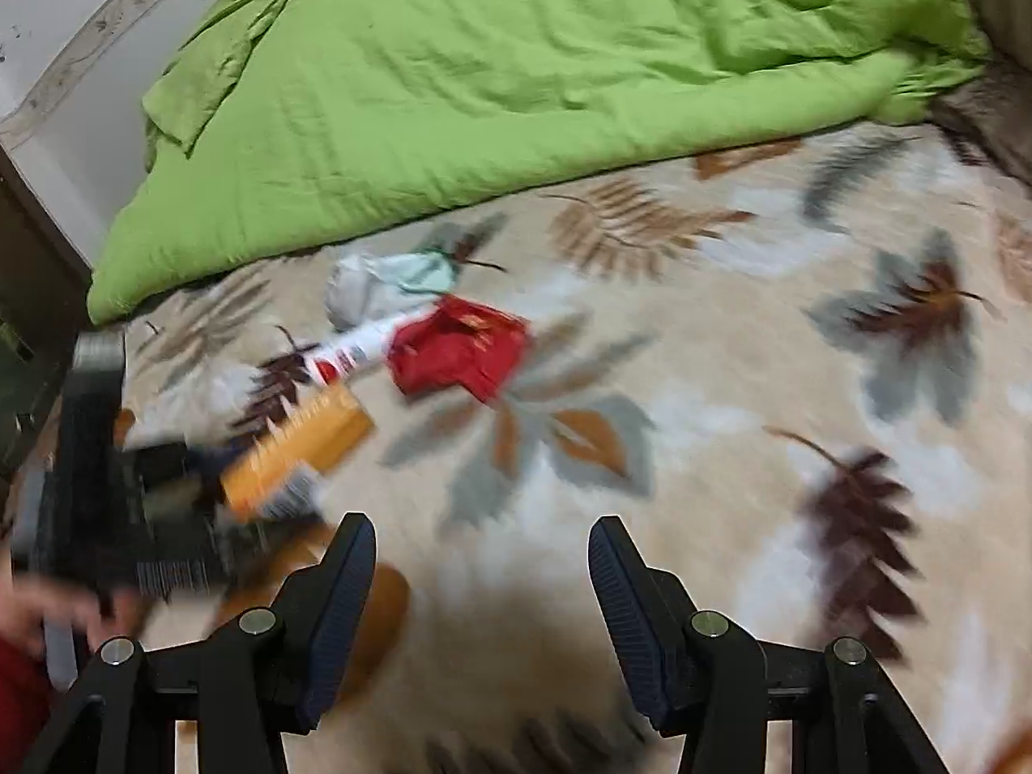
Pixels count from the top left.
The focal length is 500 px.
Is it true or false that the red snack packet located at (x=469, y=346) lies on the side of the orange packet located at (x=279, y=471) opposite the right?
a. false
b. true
a
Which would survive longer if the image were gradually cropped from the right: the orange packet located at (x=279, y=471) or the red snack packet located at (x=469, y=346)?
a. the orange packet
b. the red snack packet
a
